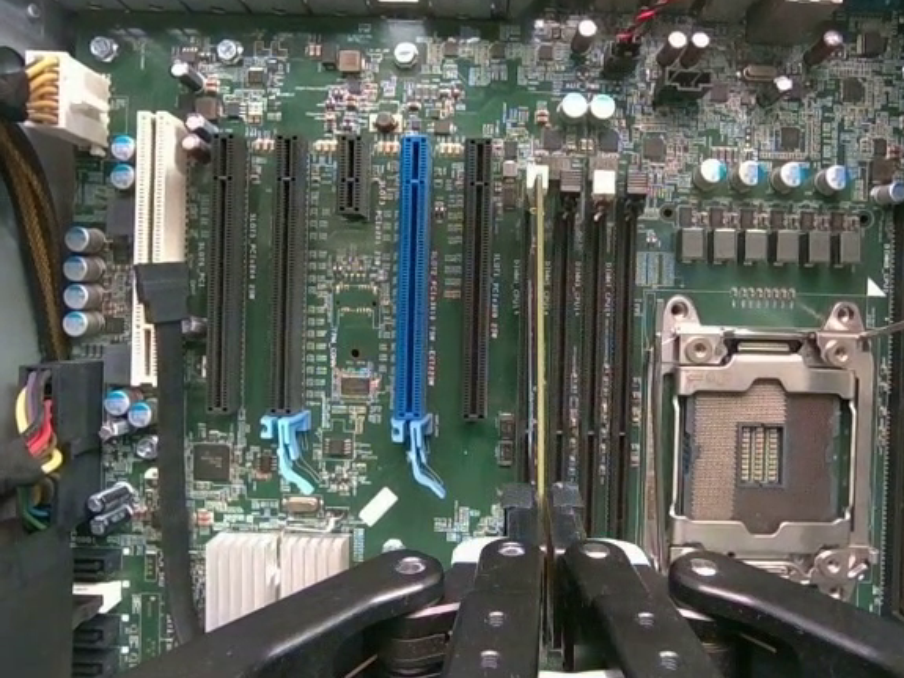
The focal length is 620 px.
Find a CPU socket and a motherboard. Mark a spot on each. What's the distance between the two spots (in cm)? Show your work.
CPU socket: at (766, 408), depth ≈ 20.3 cm
Motherboard: at (494, 257), depth ≈ 20.5 cm
Difference in the image plane ≈ 10.3 cm
Depth difference = 20.5 - 20.3 = 0.2 cm
Straight-line distance = sqrt(difference in the image plane^2 + depth difference^2) = sqrt(10.3^2 + 0.2^2) = 10.3 cm
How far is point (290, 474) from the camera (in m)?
0.19
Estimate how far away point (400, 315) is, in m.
0.20
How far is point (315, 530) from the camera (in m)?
0.20
